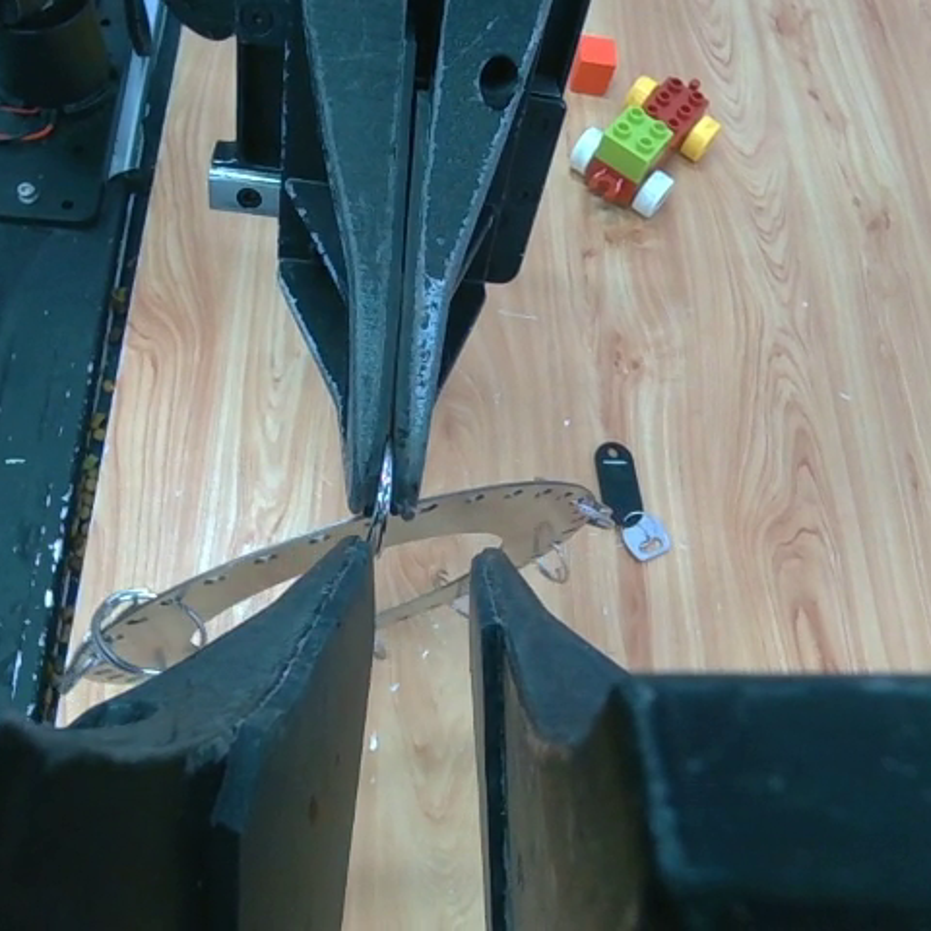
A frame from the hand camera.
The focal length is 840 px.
Where is the toy brick car located at (664,125) left-right relative to the gripper fingers, and how far?
Options: 13 cm to the right | 13 cm to the left
13 cm to the right

What's the depth of the toy brick car located at (664,125) in this frame?
Options: 69 cm | 49 cm
49 cm

